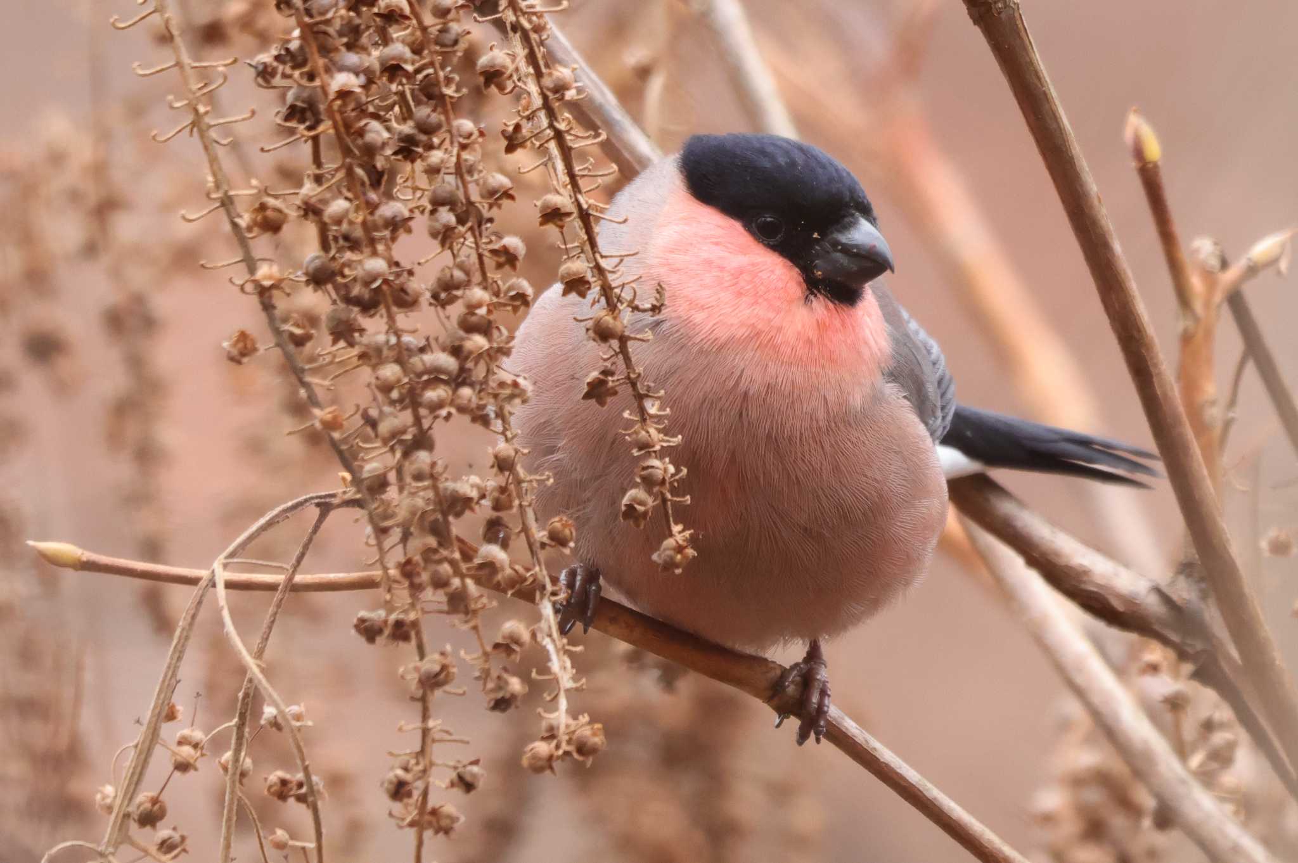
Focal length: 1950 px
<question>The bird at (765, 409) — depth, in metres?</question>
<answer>0.303 m</answer>
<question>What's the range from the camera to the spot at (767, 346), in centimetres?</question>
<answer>30.8 cm</answer>
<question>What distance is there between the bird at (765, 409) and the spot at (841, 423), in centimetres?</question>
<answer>1.6 cm</answer>
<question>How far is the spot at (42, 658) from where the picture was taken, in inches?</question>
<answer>12.4 in</answer>
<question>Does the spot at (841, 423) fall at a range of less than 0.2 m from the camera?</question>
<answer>no</answer>
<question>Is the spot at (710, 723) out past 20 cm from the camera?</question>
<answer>yes</answer>
